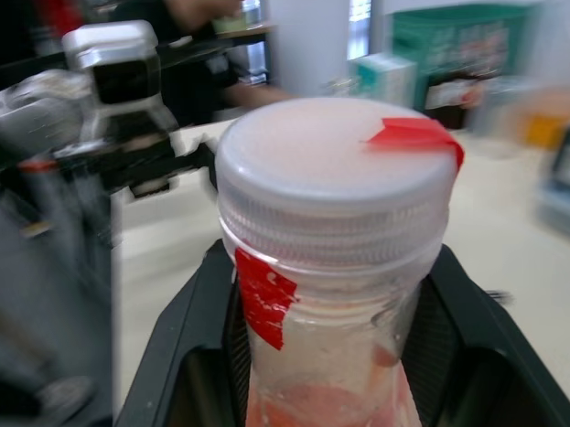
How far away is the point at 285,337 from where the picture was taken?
63 mm

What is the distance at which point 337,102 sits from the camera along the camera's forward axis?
7.4 cm

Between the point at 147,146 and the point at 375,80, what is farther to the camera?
the point at 375,80

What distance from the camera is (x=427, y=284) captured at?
65mm

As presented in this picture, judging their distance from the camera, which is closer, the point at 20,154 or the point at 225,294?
the point at 225,294

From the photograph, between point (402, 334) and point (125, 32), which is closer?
point (402, 334)

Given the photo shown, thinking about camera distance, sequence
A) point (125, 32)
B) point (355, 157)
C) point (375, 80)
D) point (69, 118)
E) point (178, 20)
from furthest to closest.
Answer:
1. point (178, 20)
2. point (375, 80)
3. point (69, 118)
4. point (125, 32)
5. point (355, 157)

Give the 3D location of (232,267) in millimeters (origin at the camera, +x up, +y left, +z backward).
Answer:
(-10, 10, -69)

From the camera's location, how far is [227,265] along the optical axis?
0.07 meters

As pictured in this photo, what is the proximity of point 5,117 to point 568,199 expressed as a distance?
504 millimetres

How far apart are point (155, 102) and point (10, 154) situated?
156 mm

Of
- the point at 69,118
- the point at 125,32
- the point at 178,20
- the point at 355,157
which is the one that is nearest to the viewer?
the point at 355,157

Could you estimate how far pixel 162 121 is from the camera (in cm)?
25.2

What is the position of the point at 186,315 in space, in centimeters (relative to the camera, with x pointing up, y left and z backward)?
(-1.7, 1.7, -6.0)

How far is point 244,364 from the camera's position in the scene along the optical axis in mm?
67

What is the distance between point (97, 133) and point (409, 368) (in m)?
0.24

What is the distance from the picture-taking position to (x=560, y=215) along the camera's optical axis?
34.0 centimetres

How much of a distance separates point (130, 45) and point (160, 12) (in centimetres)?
76.2

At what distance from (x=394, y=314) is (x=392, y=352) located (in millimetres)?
12

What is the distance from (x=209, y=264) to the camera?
0.07 meters

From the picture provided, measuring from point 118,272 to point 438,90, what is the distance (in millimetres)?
496

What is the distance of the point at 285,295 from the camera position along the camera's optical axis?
0.06 metres

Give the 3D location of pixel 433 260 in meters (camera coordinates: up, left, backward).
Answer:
(-0.008, -0.026, -0.063)
